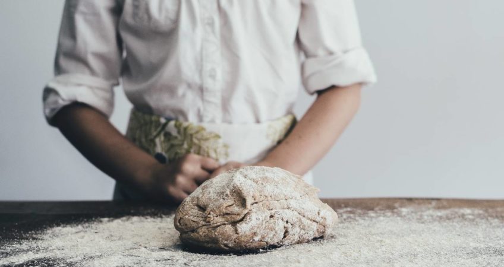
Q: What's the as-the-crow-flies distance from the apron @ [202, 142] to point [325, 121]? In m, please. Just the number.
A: 0.24
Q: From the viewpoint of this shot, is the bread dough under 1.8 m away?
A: Yes.
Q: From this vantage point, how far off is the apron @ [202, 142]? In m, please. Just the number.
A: 1.74
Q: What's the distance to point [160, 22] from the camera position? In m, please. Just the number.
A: 1.76
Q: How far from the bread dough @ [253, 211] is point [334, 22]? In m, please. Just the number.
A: 0.57
